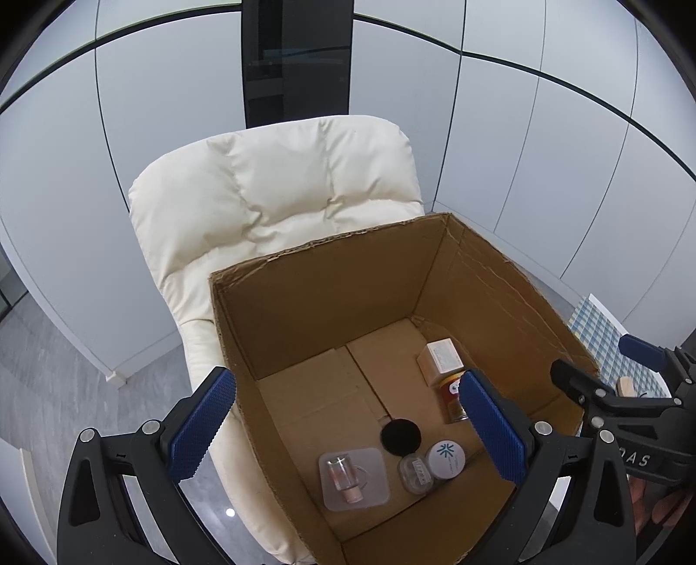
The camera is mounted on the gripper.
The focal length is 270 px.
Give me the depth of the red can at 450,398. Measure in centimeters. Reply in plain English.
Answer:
Judging by eye, the red can at 450,398 is 33.4 centimetres from the camera.
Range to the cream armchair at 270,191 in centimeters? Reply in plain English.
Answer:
The camera is separated from the cream armchair at 270,191 by 39.4 centimetres.
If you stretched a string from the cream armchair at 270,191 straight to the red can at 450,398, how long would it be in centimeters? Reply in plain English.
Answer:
The Euclidean distance from the cream armchair at 270,191 to the red can at 450,398 measures 41.4 centimetres.
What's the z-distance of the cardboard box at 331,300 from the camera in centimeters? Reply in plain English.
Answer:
The cardboard box at 331,300 lies at roughly 31.9 centimetres from the camera.
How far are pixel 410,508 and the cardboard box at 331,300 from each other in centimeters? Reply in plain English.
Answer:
Pixel 410,508 and the cardboard box at 331,300 sit about 29.1 centimetres from each other.
